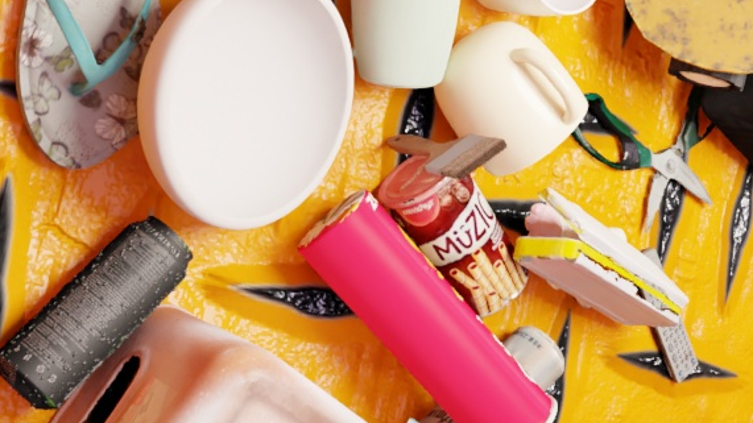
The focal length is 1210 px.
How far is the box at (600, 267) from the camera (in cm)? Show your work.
Opposite edges: (526, 220), (683, 314)
True span across the view ≈ 15.0 cm
Span in pixels = √((683 - 526)² + (314 - 220)²) = 183 px
Distance = focal length · true span / span in pixels = 1210 · 15.0 / 183 = 99.2 cm
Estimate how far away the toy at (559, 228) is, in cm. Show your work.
Opposite edges: (549, 203), (579, 302)
True span across the view ≈ 8.9 cm
Span in pixels = √((579 - 549)² + (302 - 203)²) = 103 px
Distance = focal length · true span / span in pixels = 1210 · 8.9 / 103 = 104.6 cm
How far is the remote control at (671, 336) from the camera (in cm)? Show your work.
Opposite edges: (642, 250), (689, 377)
True span across the view ≈ 12.6 cm
Span in pixels = √((689 - 642)² + (377 - 250)²) = 135 px
Distance = focal length · true span / span in pixels = 1210 · 12.6 / 135 = 112.9 cm
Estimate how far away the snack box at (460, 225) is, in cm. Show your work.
Opposite edges: (402, 162), (516, 297)
True span across the view ≈ 13.8 cm
Span in pixels = √((516 - 402)² + (297 - 162)²) = 177 px
Distance = focal length · true span / span in pixels = 1210 · 13.8 / 177 = 94.3 cm
